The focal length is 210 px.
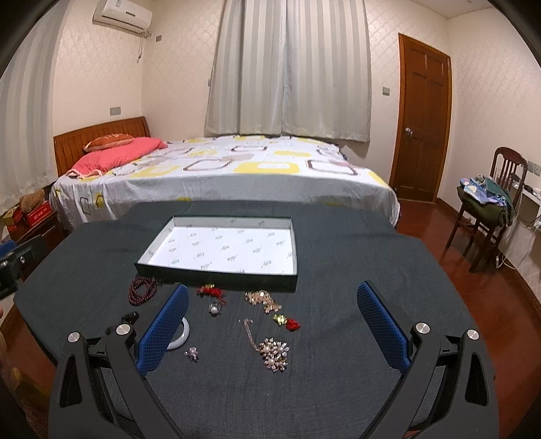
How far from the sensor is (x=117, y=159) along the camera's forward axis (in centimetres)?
113.6

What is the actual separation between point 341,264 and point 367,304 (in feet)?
1.119

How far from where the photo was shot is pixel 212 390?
0.190 metres

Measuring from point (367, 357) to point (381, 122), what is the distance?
7.499ft

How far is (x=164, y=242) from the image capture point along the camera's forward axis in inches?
18.75

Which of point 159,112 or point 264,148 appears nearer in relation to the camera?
point 264,148

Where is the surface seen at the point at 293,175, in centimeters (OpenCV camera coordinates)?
(8.2, -15.8, 73.2)

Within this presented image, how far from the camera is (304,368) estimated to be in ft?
0.731

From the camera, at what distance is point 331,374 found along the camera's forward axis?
0.693 ft

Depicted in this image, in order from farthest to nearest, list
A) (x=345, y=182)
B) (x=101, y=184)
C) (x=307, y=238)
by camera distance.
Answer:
(x=101, y=184), (x=345, y=182), (x=307, y=238)

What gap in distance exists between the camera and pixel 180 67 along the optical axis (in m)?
1.714

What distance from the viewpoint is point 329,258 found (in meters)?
0.434

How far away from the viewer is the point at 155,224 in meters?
0.555

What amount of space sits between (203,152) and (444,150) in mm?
2717

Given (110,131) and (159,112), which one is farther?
(159,112)

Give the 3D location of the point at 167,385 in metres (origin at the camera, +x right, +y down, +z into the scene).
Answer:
(-0.139, 0.218, 0.184)

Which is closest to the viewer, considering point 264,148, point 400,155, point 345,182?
point 345,182

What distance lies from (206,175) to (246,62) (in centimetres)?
159.9

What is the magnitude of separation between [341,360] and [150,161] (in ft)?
4.557

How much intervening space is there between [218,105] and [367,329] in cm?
218.3

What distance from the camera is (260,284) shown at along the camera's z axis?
0.356 meters

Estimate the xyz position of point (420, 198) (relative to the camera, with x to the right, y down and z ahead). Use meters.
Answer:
(1.909, -0.292, 2.156)

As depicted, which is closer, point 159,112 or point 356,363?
point 356,363
